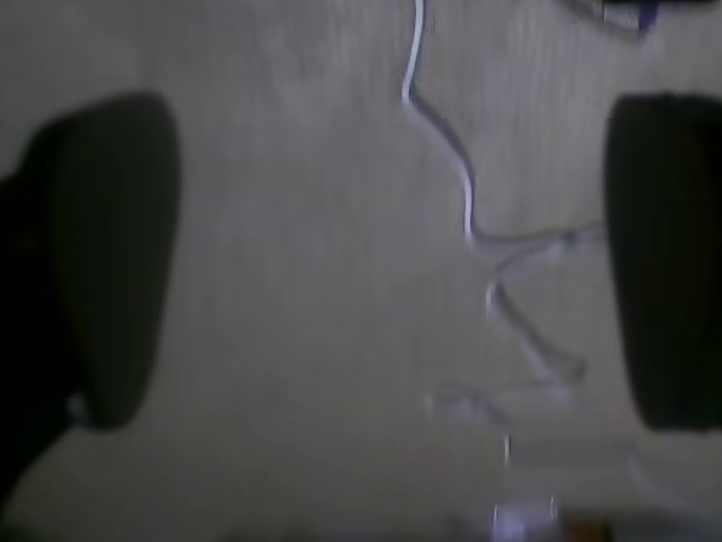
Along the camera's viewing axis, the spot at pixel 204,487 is 134.4 centimeters out.
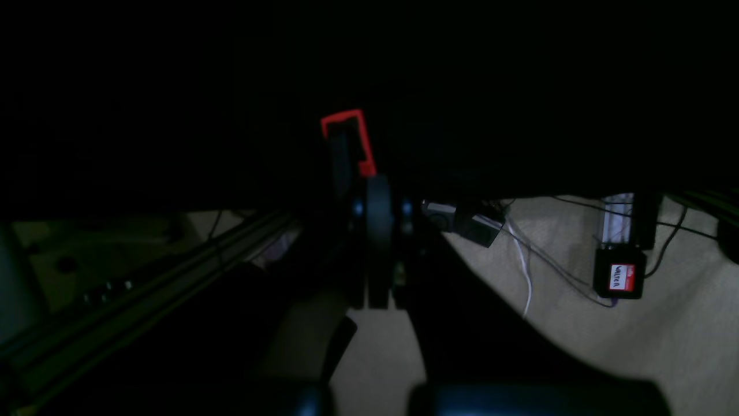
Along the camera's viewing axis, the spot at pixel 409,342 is 118.3 centimeters out.
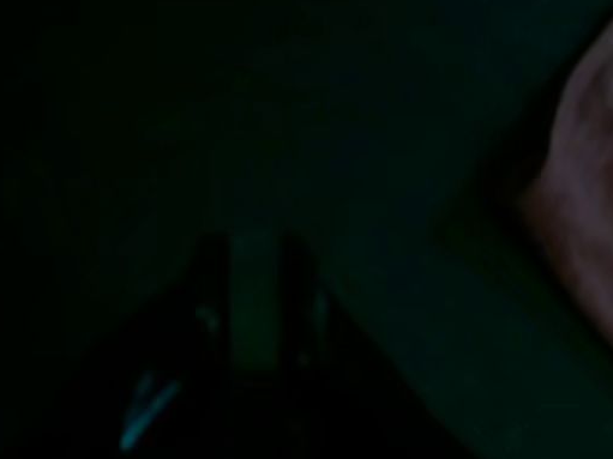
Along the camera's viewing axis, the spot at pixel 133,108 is 19.5 centimeters out.
